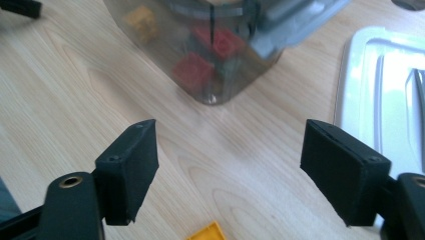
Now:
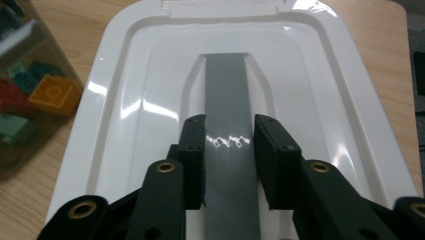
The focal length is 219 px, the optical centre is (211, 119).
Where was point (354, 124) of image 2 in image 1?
out of view
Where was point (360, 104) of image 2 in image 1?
out of view
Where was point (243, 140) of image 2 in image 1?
out of view
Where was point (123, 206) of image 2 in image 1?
on the gripper
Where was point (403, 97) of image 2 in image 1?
out of view
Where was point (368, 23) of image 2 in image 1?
out of view
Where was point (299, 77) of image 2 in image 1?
out of view
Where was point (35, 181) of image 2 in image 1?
[239, 113]
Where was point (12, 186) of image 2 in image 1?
[221, 111]
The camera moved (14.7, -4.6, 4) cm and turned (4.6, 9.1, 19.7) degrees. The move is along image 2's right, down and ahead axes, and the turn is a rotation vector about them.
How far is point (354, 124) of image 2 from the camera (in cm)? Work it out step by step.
Same point in image 1: out of view, so can't triangulate
Depth by eye ~ 12.1 cm
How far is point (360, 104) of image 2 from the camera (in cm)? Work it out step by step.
Same point in image 1: out of view, so can't triangulate
Depth by eye ~ 12.2 cm
